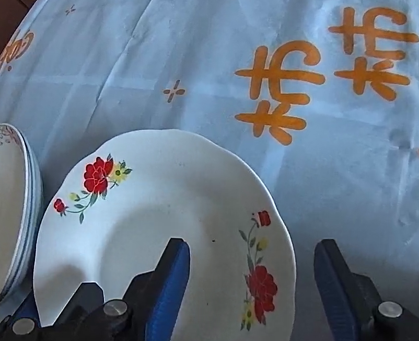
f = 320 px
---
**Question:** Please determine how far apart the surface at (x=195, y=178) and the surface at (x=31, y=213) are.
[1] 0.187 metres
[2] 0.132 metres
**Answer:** 2

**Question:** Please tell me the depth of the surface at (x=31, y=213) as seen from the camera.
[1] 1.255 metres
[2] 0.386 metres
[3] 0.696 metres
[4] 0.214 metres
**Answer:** 4

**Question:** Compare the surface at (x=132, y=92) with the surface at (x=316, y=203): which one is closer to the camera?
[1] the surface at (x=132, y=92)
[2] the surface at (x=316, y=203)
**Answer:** 2

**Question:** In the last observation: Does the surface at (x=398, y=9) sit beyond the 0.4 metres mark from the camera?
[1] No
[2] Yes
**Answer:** 1

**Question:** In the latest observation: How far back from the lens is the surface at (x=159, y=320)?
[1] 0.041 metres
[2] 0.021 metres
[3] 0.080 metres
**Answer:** 3

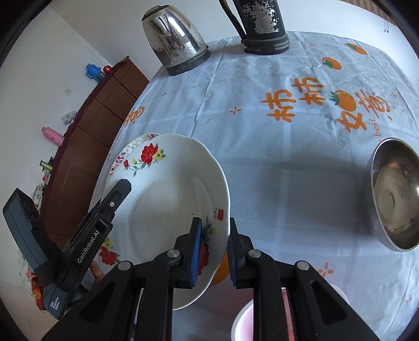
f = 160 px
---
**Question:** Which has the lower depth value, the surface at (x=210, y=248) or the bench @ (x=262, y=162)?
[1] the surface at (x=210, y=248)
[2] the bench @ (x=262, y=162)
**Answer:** 1

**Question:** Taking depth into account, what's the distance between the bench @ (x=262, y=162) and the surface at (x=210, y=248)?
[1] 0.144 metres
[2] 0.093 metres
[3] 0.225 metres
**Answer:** 1

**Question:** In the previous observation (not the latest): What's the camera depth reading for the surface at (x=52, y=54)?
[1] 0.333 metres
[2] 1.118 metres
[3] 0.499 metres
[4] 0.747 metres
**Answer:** 1

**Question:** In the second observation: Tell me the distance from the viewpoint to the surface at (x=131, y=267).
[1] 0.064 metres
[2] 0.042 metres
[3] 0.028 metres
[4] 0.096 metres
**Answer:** 1

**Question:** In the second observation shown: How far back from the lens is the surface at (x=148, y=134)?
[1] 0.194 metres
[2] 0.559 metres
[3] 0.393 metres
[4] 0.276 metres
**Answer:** 4

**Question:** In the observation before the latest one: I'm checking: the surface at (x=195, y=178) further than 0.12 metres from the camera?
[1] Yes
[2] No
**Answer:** 1

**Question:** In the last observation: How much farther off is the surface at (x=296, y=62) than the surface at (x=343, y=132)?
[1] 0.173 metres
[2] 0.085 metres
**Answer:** 2

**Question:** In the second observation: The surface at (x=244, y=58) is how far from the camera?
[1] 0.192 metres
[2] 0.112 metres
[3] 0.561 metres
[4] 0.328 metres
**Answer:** 4

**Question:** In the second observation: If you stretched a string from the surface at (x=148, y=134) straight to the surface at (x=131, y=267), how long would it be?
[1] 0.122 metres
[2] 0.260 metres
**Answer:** 2

